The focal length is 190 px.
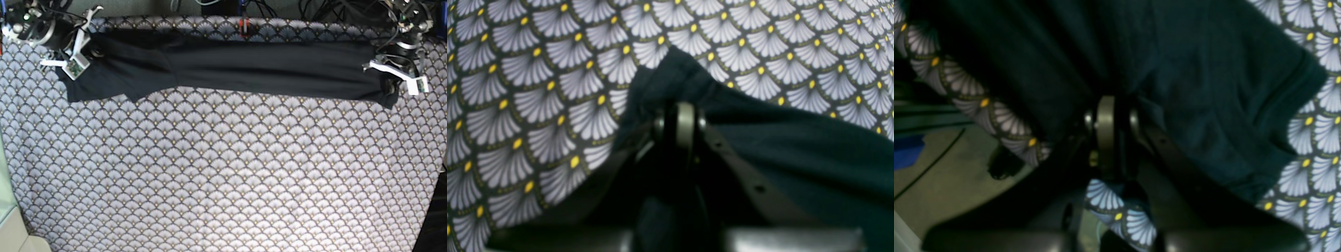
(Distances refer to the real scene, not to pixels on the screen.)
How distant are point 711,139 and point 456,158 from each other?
197mm

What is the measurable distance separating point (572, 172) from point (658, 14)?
159 millimetres

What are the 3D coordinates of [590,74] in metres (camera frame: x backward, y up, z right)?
(-0.167, 0.047, -0.074)

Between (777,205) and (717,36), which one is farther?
(717,36)

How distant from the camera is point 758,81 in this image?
0.173 meters

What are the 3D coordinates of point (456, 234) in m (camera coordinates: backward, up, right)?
(-0.132, -0.076, -0.157)

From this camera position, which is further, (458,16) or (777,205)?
(458,16)

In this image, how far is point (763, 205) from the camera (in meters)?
0.057

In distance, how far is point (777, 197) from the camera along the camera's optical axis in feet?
0.200

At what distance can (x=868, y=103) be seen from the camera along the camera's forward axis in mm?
171

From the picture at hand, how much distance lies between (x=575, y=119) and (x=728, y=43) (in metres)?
0.155

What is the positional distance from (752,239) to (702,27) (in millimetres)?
187

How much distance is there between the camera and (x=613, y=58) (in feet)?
0.557

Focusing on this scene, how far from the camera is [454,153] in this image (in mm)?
146

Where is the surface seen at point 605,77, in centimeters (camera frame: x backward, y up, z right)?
(-16.7, 4.4, -6.0)

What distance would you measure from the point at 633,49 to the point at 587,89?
0.054 m

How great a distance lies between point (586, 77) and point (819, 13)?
234mm

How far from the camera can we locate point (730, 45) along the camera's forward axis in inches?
7.09

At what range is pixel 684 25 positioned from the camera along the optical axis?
0.181 m

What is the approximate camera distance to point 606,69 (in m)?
0.168
